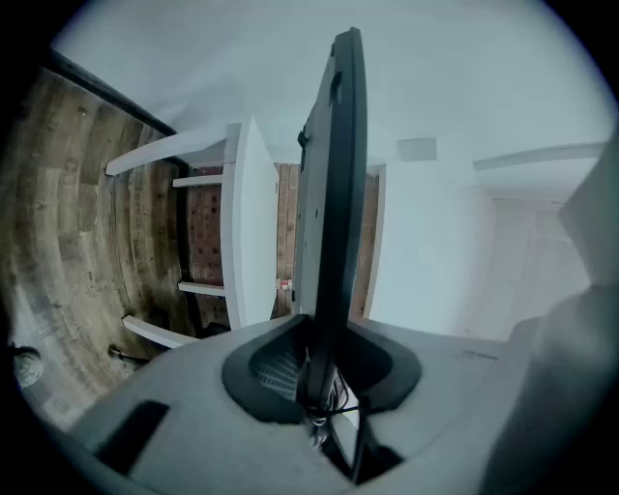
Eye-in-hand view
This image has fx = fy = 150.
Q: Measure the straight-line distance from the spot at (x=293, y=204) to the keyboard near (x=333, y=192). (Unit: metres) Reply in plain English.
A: approx 1.003 metres
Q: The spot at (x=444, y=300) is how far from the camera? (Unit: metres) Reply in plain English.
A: The camera is 1.105 metres from the spot at (x=444, y=300).
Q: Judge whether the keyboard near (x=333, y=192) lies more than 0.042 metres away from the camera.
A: Yep
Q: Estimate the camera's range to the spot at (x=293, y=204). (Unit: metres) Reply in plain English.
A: I'd say 1.021 metres.
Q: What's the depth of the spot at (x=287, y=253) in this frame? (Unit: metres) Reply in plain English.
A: It's about 1.069 metres away.
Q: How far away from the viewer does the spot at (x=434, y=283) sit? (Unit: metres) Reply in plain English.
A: I'd estimate 1.060 metres.
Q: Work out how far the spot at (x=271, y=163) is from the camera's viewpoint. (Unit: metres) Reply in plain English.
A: The depth is 0.716 metres.
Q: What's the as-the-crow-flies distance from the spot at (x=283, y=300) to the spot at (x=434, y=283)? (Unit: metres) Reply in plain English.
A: Approximately 1.327 metres.
